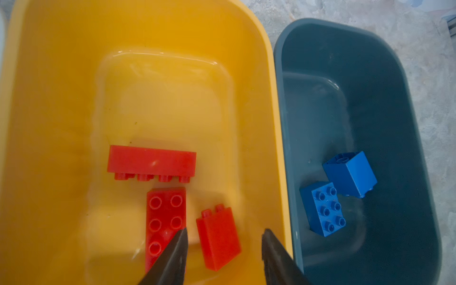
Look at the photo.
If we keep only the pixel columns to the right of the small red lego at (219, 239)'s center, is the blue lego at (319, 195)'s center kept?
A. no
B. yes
B. yes
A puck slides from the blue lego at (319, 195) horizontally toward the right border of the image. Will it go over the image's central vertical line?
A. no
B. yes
A. no
